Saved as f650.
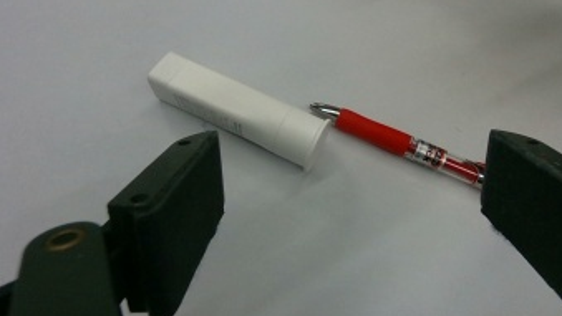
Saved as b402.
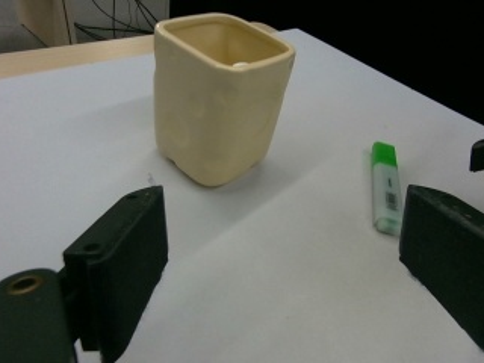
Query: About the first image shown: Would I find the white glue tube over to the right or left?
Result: left
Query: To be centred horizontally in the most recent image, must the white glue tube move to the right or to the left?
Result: left
